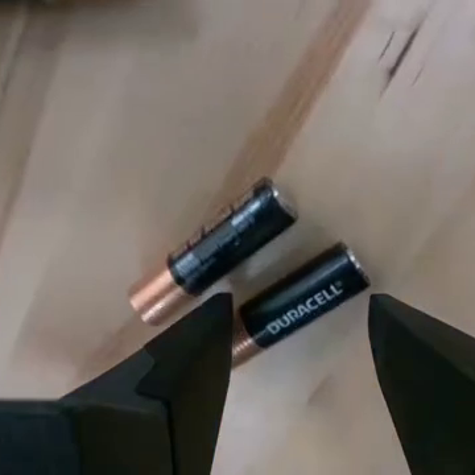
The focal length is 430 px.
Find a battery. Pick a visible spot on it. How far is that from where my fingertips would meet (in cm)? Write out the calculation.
Where the fingertips would meet: pixel (307, 316), depth ≈ 11.0 cm
Battery: pixel (252, 222), depth ≈ 10.2 cm
Forward = object depth - fingertip depth = 10.2 - 11.0 = -0.8 cm
Right of the fingertips ≈ -1.4 cm
Down from the fingertips ≈ -2.4 cm
Straight-line distance = √(forward² + right² + down²) = √((-0.8)² + (-1.4)² + (-2.4)²) = 2.9 cm
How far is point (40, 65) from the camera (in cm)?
10.5
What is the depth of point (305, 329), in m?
0.124
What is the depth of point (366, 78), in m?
0.101
